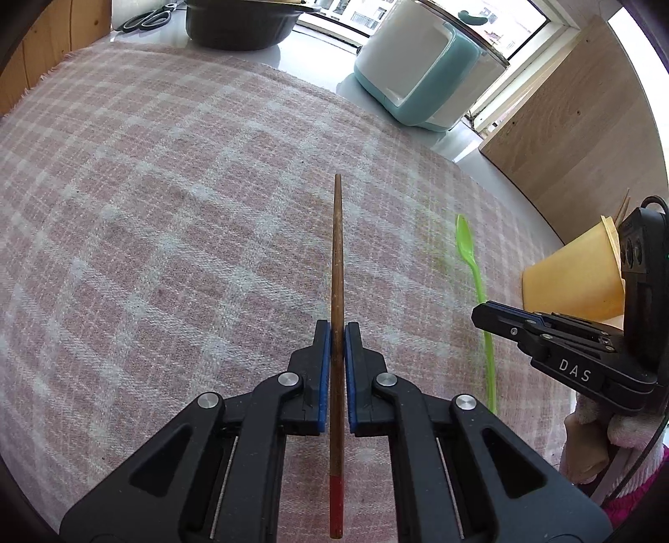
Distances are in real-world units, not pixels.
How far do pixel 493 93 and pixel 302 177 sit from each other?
0.437m

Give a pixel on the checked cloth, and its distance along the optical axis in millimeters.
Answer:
(166, 209), 126 millimeters

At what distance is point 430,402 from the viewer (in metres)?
0.071

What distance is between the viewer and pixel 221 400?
0.065 m

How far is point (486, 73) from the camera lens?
19.1 centimetres

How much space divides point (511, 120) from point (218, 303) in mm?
459

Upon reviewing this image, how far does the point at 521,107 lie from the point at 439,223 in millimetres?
295

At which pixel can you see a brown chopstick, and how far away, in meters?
[338, 259], 0.140 meters

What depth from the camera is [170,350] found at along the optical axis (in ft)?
0.338

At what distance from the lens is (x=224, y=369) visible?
0.111 metres

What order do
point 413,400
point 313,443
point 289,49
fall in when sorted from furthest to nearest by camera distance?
point 289,49
point 313,443
point 413,400

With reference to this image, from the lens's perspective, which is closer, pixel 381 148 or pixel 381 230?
pixel 381 230

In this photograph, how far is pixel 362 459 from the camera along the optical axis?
0.118 meters

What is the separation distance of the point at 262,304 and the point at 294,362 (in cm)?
5.1

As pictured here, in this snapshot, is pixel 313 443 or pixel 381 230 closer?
pixel 313 443

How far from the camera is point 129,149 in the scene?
0.410 feet

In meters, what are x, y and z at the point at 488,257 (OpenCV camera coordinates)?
(0.159, -0.007, 0.236)

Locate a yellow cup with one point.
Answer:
[576, 276]

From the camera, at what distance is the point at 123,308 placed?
0.098 m

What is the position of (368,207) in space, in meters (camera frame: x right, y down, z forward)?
(0.024, -0.042, 0.188)
